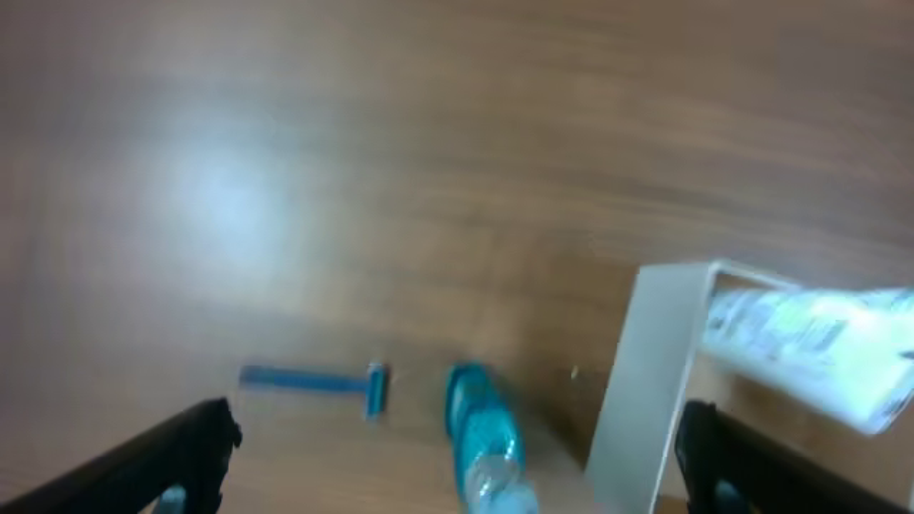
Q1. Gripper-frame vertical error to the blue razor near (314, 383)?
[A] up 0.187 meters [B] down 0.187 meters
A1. [B] down 0.187 meters

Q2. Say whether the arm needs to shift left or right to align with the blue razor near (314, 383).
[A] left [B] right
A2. [A] left

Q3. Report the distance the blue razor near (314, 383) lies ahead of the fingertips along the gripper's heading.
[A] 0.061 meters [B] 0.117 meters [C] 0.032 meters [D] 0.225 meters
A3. [D] 0.225 meters

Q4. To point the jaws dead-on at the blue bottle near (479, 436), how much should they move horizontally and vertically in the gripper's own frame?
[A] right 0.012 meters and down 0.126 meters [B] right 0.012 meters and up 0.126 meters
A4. [A] right 0.012 meters and down 0.126 meters

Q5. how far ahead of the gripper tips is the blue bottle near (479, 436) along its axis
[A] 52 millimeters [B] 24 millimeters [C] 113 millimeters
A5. [C] 113 millimeters

